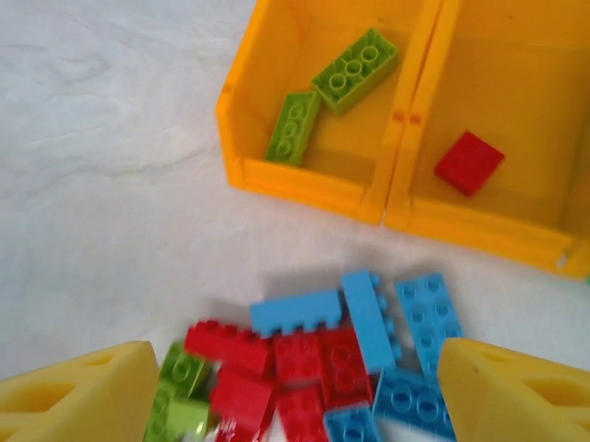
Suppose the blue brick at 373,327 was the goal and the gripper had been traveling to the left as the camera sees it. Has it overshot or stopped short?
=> overshot
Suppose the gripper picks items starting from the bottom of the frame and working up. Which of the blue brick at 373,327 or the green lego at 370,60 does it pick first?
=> the blue brick
